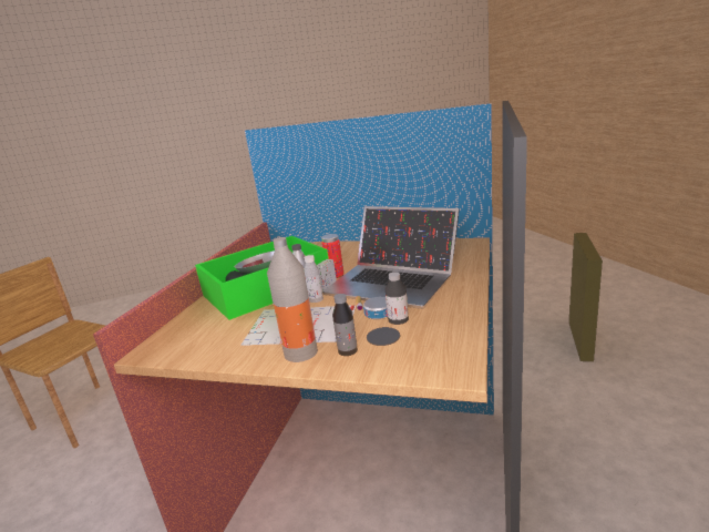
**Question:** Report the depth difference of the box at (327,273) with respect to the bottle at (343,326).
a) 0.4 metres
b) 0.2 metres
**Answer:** a)

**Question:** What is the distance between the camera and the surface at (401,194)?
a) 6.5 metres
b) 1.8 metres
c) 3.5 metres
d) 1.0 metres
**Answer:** b)

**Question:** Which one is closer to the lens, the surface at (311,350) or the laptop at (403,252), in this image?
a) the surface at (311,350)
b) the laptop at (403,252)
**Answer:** a)

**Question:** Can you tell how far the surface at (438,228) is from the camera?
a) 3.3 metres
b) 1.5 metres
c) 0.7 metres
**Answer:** b)

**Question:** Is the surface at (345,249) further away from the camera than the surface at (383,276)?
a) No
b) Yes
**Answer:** b)

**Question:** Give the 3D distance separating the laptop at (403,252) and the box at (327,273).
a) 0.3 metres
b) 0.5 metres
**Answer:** a)

